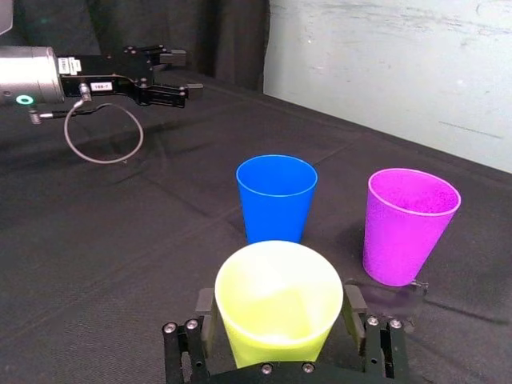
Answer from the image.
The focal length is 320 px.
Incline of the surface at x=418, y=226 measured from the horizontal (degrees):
83°
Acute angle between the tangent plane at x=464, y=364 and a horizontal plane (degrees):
0°
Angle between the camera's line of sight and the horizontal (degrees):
34°
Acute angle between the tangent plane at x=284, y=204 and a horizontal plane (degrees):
83°
